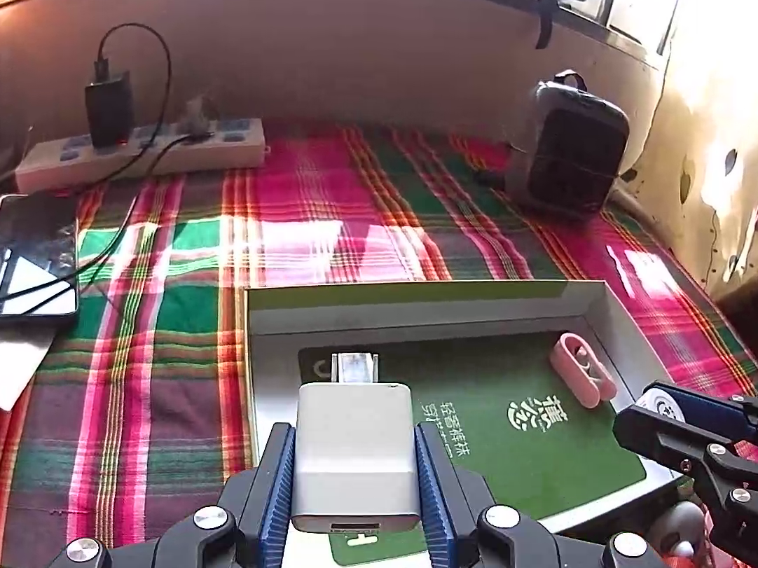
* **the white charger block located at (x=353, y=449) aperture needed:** 3 cm.
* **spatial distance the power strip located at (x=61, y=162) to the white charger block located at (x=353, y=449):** 39 cm.
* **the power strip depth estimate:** 32 cm.
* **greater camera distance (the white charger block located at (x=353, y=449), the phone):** The phone.
